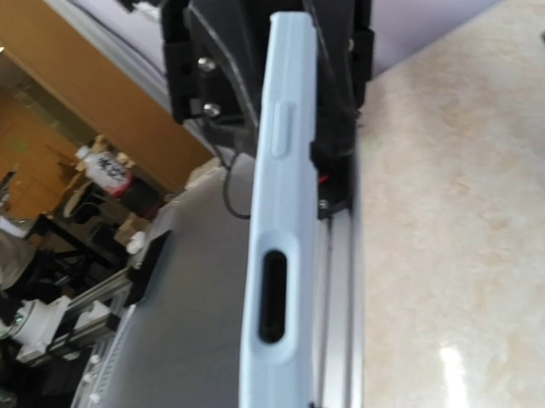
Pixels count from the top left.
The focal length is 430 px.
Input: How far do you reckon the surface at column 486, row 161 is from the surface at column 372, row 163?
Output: about 16.0 cm
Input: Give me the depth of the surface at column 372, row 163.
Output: about 53.9 cm
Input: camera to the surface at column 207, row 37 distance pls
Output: about 16.0 cm
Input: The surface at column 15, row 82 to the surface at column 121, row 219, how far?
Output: about 315.4 cm
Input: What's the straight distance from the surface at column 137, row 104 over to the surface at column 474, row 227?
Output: about 141.6 cm
